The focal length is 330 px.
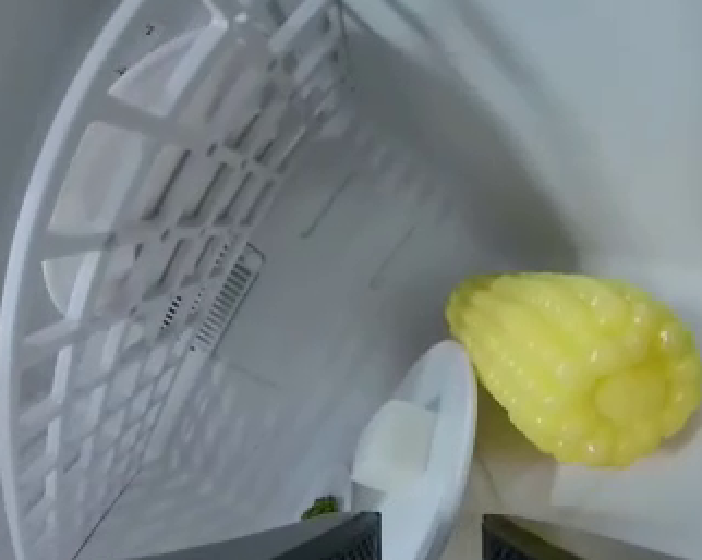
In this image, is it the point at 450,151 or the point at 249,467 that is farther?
the point at 249,467

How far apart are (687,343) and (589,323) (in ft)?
0.080

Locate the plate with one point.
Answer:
(452, 425)

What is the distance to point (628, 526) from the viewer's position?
53 mm

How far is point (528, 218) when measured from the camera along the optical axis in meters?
0.164

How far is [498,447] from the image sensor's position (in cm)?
11.3

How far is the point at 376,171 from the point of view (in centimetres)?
22.4

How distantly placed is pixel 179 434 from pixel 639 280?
1.134ft

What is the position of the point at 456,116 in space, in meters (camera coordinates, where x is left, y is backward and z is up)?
(-0.041, -0.132, 0.070)

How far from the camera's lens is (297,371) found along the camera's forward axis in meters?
0.252

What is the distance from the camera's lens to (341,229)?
0.233 metres

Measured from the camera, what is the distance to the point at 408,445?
0.440ft

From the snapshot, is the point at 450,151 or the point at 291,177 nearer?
the point at 450,151

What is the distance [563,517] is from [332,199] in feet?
0.715

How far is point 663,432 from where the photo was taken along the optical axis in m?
0.048

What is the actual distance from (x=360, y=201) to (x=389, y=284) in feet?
0.197

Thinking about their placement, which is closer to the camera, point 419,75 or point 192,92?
point 192,92

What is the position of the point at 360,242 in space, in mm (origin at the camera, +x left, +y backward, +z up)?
(-6, -233, 26)
